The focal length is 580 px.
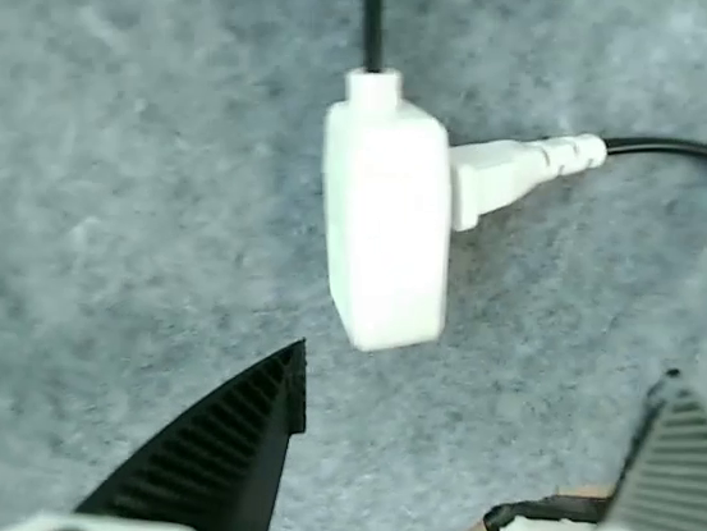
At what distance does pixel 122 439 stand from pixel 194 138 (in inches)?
3.88

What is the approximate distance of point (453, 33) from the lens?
121 millimetres

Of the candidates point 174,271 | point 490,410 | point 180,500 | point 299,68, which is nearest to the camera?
point 180,500

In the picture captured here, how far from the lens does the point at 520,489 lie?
18.9 cm

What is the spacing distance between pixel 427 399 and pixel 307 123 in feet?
0.29

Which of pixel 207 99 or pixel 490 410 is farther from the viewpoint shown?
pixel 490 410

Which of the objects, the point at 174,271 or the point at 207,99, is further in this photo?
the point at 174,271

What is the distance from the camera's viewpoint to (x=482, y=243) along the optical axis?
0.14 m

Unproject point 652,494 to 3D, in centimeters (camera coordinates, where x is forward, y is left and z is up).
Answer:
(8.4, -4.3, -3.3)

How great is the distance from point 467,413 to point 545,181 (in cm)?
7.8

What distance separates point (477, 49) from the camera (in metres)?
0.12

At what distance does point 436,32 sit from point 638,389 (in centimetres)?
11.8

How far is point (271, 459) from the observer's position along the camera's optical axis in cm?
10.5

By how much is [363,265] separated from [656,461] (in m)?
0.06

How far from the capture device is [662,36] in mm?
123

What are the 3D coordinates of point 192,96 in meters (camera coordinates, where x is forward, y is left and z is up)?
(0.125, 0.035, 0.036)

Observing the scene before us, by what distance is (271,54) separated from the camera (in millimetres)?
121

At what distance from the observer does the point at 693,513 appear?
8.0cm

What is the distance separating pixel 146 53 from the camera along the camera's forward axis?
4.72 inches

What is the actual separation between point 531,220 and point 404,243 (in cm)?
4.2

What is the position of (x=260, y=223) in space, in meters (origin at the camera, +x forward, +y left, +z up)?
(0.140, 0.023, 0.010)

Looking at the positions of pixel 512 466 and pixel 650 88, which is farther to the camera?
pixel 512 466

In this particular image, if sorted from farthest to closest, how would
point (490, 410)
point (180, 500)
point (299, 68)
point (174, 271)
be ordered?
point (490, 410)
point (174, 271)
point (299, 68)
point (180, 500)
